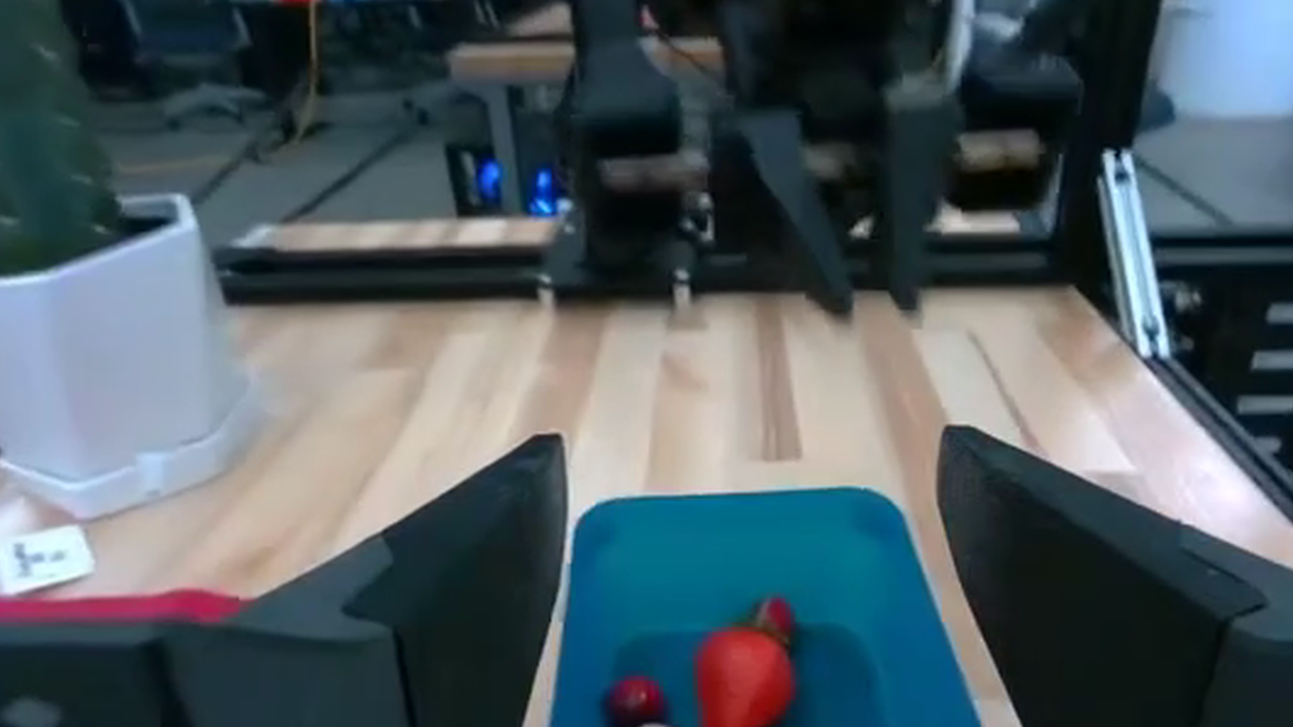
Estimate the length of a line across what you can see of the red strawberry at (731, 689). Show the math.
Physical size ≈ 3.6 cm
Edge pixels: (696, 689), (794, 689)
Size in pixels = 794 - 696 = 98 px
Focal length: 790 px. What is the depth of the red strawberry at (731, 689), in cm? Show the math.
Depth = focal length * physical size / size in pixels = 790 * 3.6 / 98 = 29.0 cm
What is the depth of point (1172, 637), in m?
0.06
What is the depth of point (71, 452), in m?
0.41
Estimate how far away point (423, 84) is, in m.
4.36
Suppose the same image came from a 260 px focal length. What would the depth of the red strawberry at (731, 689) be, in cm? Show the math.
Depth = focal length * physical size / size in pixels = 260 * 3.6 / 98 = 9.6 cm
